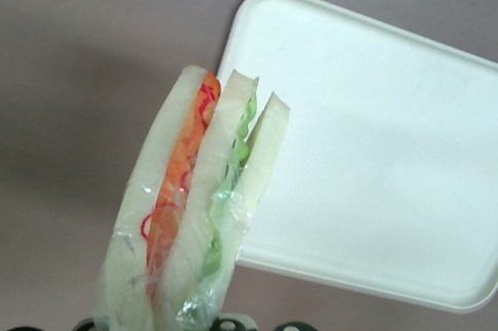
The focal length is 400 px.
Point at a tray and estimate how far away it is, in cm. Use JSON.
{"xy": [386, 155], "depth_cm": 39.5}
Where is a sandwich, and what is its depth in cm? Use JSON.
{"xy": [193, 206], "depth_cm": 11.4}
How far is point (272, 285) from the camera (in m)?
0.44
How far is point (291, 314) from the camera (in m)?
0.46
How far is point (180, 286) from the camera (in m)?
0.10
